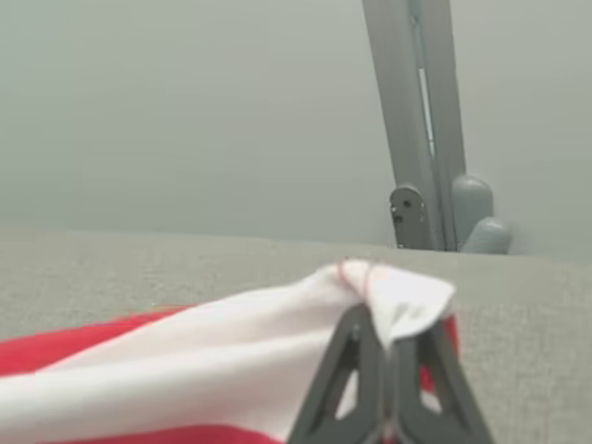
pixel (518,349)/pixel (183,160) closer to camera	Pixel (518,349)
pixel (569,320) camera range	29.5 cm
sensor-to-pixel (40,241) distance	46.3 cm
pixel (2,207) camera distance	90.2 cm
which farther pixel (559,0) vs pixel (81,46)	Pixel (81,46)
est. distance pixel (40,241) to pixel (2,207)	48.0 cm
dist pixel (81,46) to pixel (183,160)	14.4 cm
